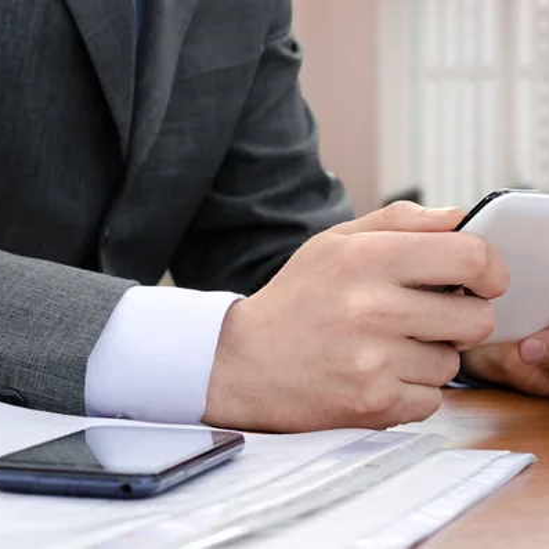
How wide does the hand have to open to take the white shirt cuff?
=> 78 mm
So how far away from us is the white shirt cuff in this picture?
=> 879 mm
